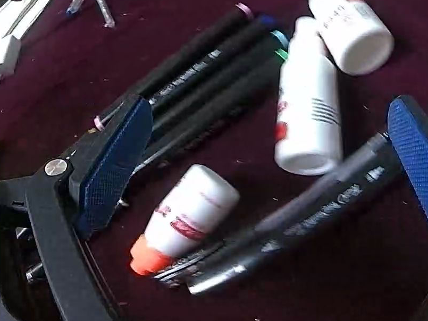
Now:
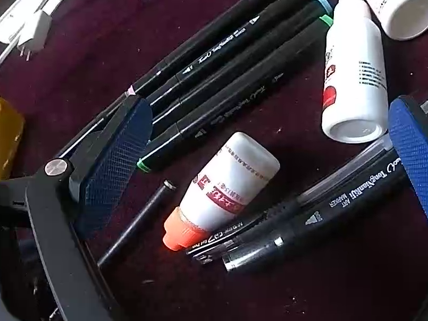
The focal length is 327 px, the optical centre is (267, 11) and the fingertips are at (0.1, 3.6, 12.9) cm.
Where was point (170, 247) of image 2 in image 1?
[138, 272]
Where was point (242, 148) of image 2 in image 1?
[201, 179]
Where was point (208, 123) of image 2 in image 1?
[170, 154]
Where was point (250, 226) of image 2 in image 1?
[212, 252]
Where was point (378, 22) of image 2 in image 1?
[332, 58]
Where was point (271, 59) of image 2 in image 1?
[230, 93]
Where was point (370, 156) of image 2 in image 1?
[323, 187]
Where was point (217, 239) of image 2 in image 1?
[182, 264]
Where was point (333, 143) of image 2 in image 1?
[288, 175]
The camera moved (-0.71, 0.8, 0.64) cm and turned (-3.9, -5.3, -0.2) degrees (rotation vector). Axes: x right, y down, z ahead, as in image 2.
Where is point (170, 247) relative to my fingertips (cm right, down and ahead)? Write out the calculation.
In image 1: (138, 272)
Lens distortion: too large to triangulate
Depth by eye: about 12.2 cm
Right of the camera: about -4.6 cm
Down from the camera: about 11.3 cm
Offset = (right, down, depth) - fingertips = (-4.6, 11.3, 12.2) - (0.1, 3.6, 12.9) = (-4.7, 7.7, -0.7) cm
Is that point where the fingertips would close? no
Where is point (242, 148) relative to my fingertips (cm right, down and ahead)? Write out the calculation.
In image 1: (201, 179)
Lens distortion: too large to triangulate
Depth by eye: about 13.3 cm
Right of the camera: about -1.1 cm
Down from the camera: about 5.9 cm
Offset = (right, down, depth) - fingertips = (-1.1, 5.9, 13.3) - (0.1, 3.6, 12.9) = (-1.2, 2.3, 0.4) cm
Is that point where the fingertips would close? no
